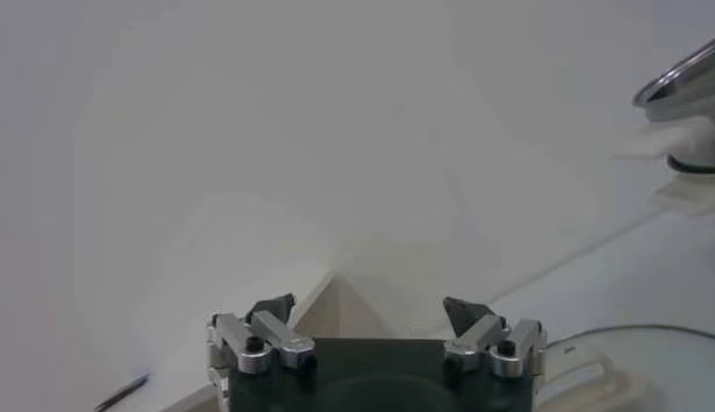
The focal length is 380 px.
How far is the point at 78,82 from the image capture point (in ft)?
2.433

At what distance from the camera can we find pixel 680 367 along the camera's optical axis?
0.348 metres

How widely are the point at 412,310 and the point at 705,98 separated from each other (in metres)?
0.548

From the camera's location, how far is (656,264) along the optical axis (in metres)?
0.499

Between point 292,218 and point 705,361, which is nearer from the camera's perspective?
point 705,361

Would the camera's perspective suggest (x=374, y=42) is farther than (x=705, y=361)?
Yes

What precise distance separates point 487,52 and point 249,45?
0.400m

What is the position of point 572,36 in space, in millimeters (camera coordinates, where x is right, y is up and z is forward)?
(327, 257, 580)

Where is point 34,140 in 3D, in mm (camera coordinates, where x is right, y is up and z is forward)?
(-679, 138, 791)

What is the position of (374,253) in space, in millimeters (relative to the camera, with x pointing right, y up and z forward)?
(33, -88, 719)

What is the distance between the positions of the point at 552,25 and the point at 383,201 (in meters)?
0.384

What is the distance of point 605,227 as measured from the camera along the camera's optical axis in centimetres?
63.0

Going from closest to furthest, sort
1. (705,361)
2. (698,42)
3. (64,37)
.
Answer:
(705,361), (698,42), (64,37)

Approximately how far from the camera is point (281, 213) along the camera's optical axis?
2.411 ft

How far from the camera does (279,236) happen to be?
0.749m

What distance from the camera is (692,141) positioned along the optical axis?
12.17 inches

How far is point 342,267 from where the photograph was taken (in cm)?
73.9

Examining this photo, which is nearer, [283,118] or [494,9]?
[494,9]

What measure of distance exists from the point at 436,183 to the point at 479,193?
7.5 cm

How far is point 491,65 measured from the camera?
60.7 centimetres

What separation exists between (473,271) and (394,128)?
293 mm

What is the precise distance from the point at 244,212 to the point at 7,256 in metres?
0.626

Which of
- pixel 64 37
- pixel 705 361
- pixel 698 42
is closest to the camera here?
pixel 705 361
